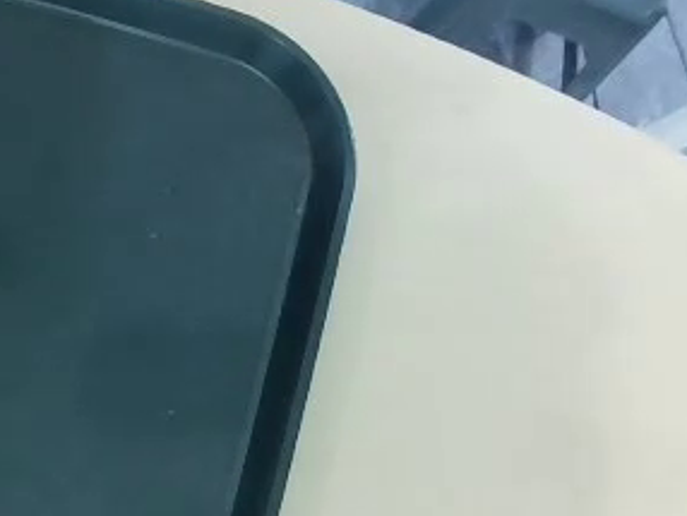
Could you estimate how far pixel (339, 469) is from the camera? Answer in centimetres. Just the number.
31.9

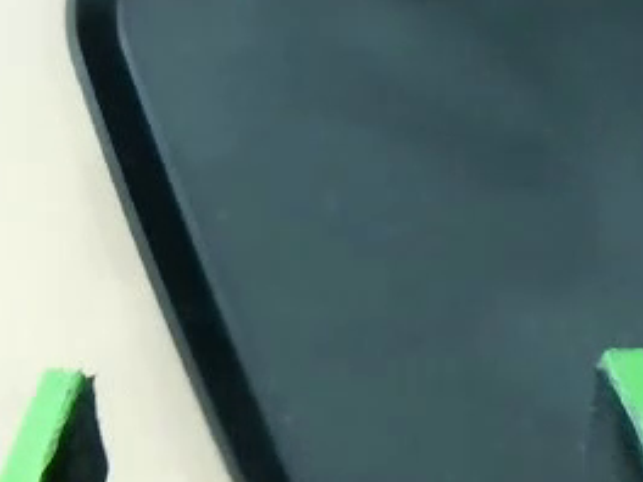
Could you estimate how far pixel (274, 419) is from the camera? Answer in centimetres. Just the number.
26.4

